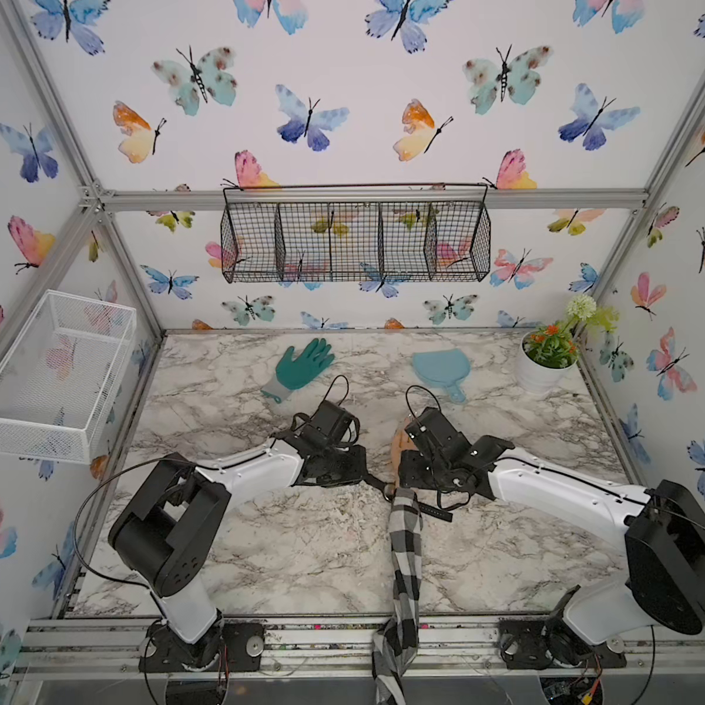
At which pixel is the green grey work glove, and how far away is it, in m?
(292, 373), 1.135 m
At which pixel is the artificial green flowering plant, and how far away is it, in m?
(544, 345), 0.974 m
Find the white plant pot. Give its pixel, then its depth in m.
(547, 362), 1.031 m
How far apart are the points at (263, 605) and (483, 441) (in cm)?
50.0
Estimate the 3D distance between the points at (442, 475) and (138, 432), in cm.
71.9
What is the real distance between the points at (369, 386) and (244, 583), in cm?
52.6
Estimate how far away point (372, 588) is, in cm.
81.6
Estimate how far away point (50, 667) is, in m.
0.742
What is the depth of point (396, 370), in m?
1.154
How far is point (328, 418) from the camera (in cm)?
73.4
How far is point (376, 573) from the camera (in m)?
0.837
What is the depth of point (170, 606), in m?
0.543
